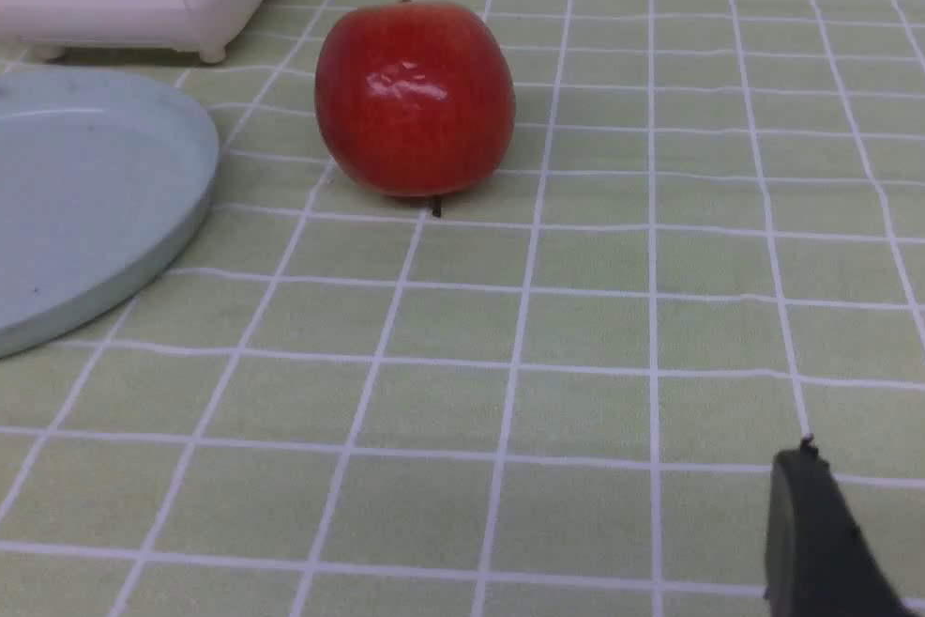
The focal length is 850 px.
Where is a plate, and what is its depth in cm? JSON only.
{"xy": [80, 146], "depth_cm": 38.8}
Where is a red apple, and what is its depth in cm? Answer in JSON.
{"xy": [414, 75], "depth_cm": 31.0}
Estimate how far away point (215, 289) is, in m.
0.323
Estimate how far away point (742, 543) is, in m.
0.243
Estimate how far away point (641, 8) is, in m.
0.508
